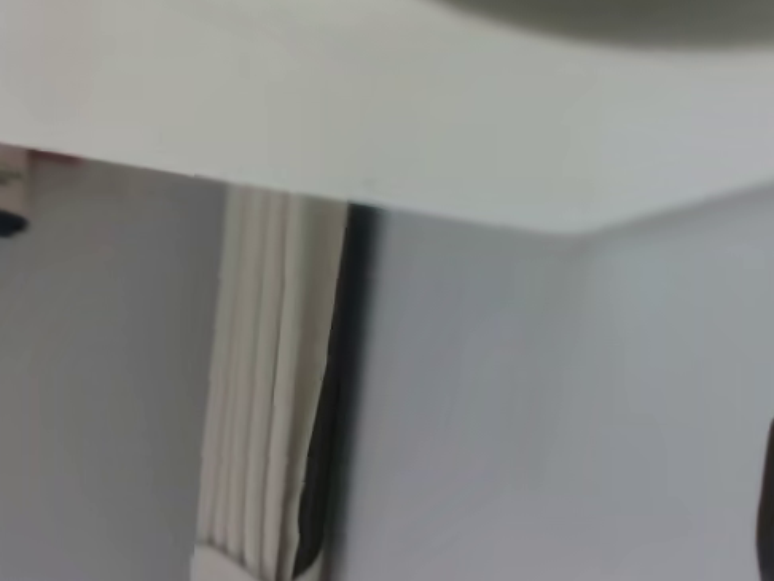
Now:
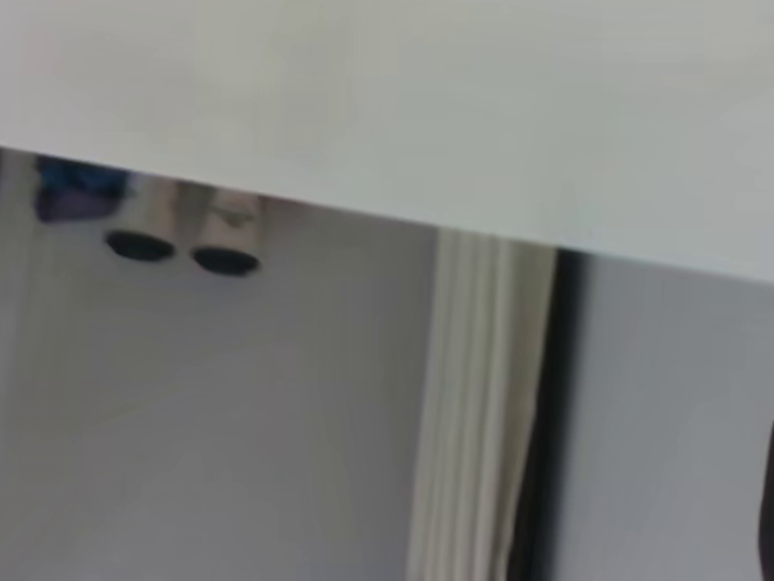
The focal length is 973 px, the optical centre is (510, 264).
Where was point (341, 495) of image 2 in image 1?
[128, 458]
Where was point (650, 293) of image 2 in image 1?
[434, 240]
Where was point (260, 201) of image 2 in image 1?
[28, 158]
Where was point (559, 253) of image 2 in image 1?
[349, 204]
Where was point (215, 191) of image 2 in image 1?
out of view
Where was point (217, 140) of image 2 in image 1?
out of view
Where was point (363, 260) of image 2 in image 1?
[145, 214]
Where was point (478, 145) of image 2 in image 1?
[232, 86]
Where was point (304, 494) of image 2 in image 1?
[88, 458]
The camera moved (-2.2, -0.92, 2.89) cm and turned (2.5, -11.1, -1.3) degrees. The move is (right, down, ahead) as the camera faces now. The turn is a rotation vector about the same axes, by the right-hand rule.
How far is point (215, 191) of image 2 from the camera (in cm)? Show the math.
Same point in image 1: out of view, so can't triangulate
Depth ≈ 144.3 cm
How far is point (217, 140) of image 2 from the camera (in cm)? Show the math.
Same point in image 1: out of view, so can't triangulate
Depth ≈ 48.5 cm
